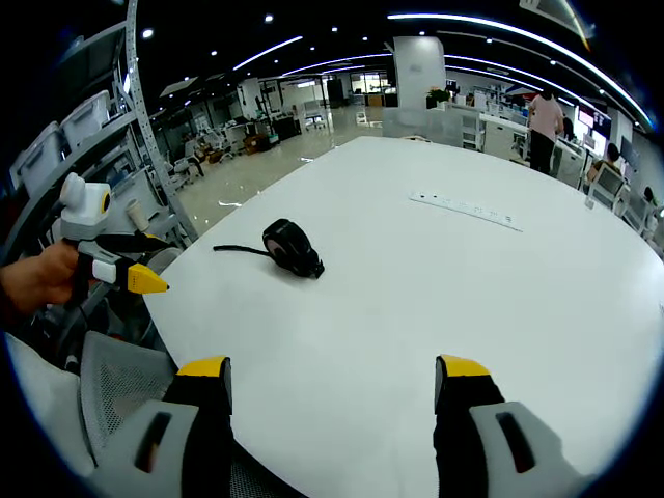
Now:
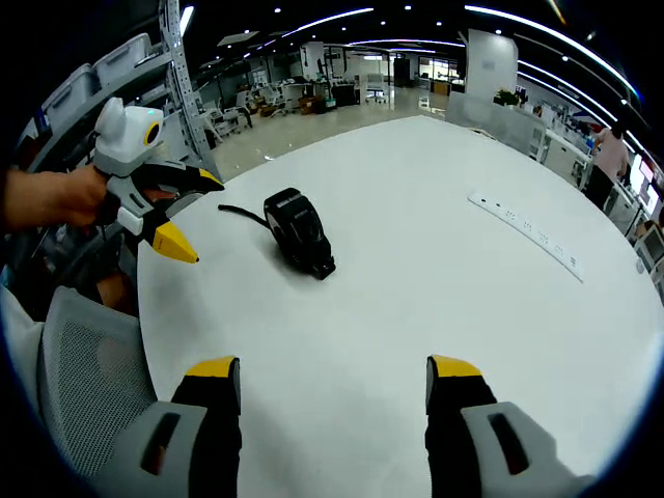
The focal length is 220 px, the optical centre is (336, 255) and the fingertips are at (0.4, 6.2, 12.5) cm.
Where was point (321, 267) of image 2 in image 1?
[315, 270]
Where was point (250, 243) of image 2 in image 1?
[255, 269]
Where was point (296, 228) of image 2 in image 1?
[293, 245]
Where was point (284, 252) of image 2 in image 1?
[285, 267]
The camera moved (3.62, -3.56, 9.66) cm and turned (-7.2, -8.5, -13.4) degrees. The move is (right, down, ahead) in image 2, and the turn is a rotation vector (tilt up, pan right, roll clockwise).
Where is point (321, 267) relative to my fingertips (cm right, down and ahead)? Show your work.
Same point in image 1: (315, 270)
Lens distortion: small
Corrected for the turn = (315, 270) rotated by (7.2, 8.5, 13.4) degrees = (348, 241)
Disparity in x = 348 - 321 = 27 px
Pixels from centre = 348 - 336 = 12 px
Depth = (focal length · move right - pixels from centre · move ahead) / disparity = (220 · 3.62 - 12 · 9.66) / 27 = (796.4 - 115.92) / 27 = 680.48 / 27 = 25.2 cm
Right of the camera = (x - centre x) · depth / focal length = (321 - 336) · 25.2 / 220 = -1.7 cm
Down from the camera = (y - centre y) · depth / focal length = (267 - 255) · 25.2 / 220 = 1.4 cm
Offset = (right, down, depth) - fingertips = (-1.7, 1.4, 25.2) - (0.4, 6.2, 12.5) = (-2.1, -4.8, 12.7) cm
Between the fingers? no
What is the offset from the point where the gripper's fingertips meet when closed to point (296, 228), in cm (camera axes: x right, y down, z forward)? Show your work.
Same point in image 1: (293, 245)
Lens distortion: small
Corrected for the turn = (293, 245) rotated by (7.2, 8.5, 13.4) degrees = (332, 212)
Disparity in x = 332 - 296 = 36 px
Pixels from centre = 332 - 336 = -4 px
Depth = (focal length · move right - pixels from centre · move ahead) / disparity = (220 · 3.62 - (-4) · 9.66) / 36 = (796.4 - (-38.64)) / 36 = 835.04 / 36 = 23.2 cm
Right of the camera = (x - centre x) · depth / focal length = (296 - 336) · 23.2 / 220 = -4.2 cm
Down from the camera = (y - centre y) · depth / focal length = (228 - 255) · 23.2 / 220 = -2.8 cm
Offset = (right, down, depth) - fingertips = (-4.2, -2.8, 23.2) - (0.4, 6.2, 12.5) = (-4.6, -9.0, 10.7) cm
Between the fingers? no
